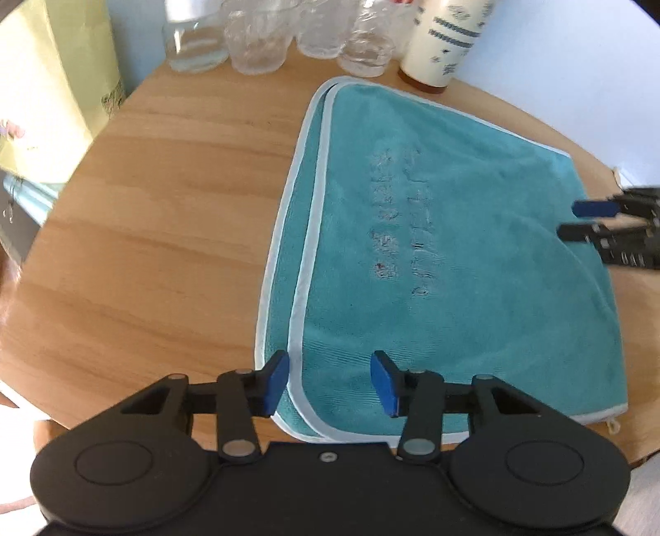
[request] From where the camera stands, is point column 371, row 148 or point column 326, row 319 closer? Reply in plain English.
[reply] Point column 326, row 319 is closer to the camera.
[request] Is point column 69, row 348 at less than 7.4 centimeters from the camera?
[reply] no
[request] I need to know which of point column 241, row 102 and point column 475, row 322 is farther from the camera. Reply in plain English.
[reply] Point column 241, row 102 is further away.
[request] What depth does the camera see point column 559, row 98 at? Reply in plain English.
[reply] About 30.7 centimeters from the camera.
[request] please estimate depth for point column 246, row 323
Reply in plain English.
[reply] 18.4 centimeters, roughly.
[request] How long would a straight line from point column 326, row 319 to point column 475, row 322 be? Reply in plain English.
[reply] It comes to 10.7 centimeters.
